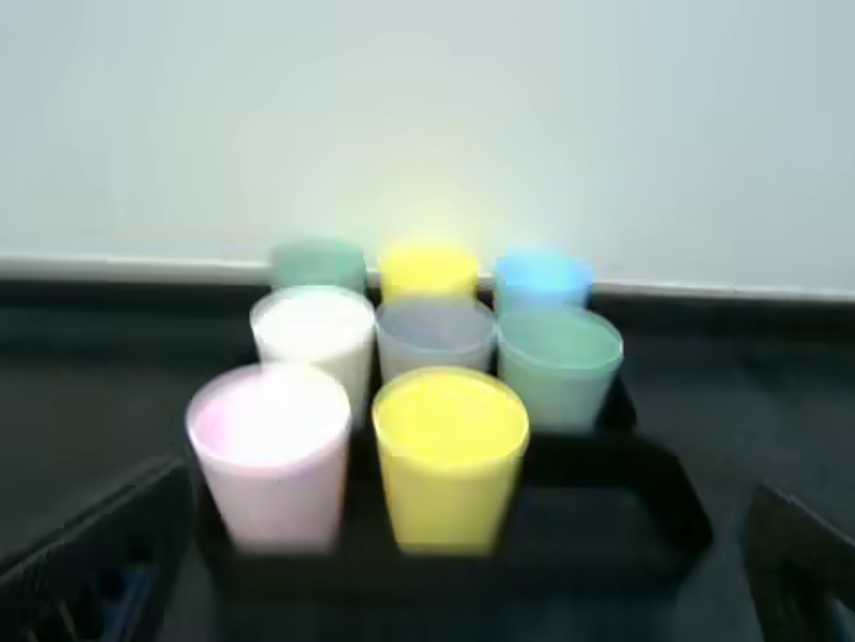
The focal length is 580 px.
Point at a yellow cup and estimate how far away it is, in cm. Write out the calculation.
Position in the image: (451, 416)
Opposite edges: (450, 368), (450, 553)
Size in pixels = 553 - 368 = 185 px
True size ≈ 9.2 cm
Distance from the camera = focal length · true size / size in pixels = 580 · 9.2 / 185 = 28.8 cm
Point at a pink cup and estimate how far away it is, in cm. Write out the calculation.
Position in the image: (268, 412)
Opposite edges: (268, 364), (268, 551)
Size in pixels = 551 - 364 = 187 px
True size ≈ 9.0 cm
Distance from the camera = focal length · true size / size in pixels = 580 · 9.0 / 187 = 27.9 cm
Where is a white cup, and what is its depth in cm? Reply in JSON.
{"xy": [312, 320], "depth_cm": 38.5}
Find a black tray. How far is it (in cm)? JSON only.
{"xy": [604, 534], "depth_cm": 33.2}
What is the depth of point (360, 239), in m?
0.493
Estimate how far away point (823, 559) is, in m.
0.076
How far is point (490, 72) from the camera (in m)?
0.429
